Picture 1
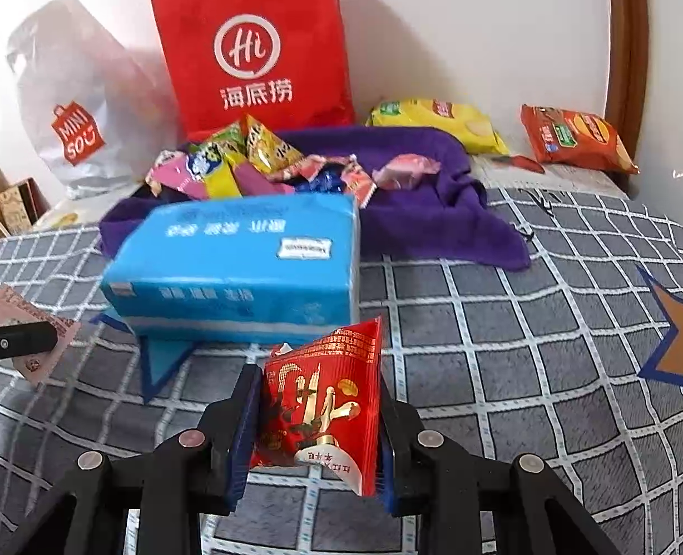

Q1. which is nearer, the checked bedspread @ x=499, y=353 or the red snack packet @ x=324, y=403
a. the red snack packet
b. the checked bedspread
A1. a.

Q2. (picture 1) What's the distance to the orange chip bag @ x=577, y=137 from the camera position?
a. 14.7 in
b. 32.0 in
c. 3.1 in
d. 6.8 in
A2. a.

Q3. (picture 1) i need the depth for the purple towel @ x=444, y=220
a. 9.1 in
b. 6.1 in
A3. a.

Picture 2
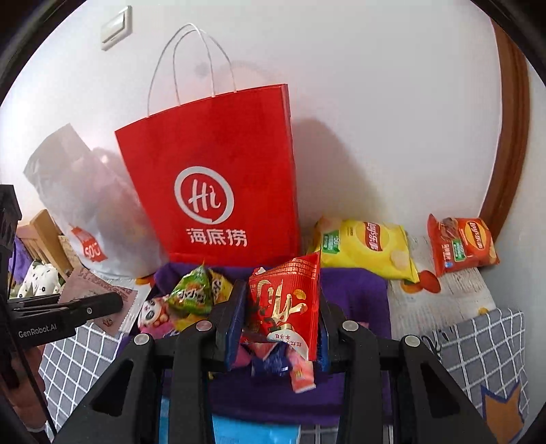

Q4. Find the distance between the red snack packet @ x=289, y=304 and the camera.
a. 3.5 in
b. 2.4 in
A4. a.

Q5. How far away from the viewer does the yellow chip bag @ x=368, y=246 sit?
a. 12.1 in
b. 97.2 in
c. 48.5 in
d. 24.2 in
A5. a.

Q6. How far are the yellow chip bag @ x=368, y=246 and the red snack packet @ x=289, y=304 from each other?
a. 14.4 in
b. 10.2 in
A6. b.

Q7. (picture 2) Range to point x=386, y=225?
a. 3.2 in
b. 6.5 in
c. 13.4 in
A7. c.

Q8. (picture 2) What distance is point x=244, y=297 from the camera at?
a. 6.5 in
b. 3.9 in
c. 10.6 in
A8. b.

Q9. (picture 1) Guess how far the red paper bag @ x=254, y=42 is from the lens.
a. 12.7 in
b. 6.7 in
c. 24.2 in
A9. a.

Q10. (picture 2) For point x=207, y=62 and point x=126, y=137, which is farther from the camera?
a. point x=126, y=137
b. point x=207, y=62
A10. b.

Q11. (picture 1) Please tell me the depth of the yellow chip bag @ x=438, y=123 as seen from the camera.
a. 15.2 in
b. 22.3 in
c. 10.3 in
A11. a.

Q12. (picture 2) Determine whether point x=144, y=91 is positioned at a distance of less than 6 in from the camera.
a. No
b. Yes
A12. a.

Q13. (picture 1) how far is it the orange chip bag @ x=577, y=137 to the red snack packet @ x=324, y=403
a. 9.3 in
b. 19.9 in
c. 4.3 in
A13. b.

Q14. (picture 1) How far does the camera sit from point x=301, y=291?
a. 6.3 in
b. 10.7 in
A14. a.

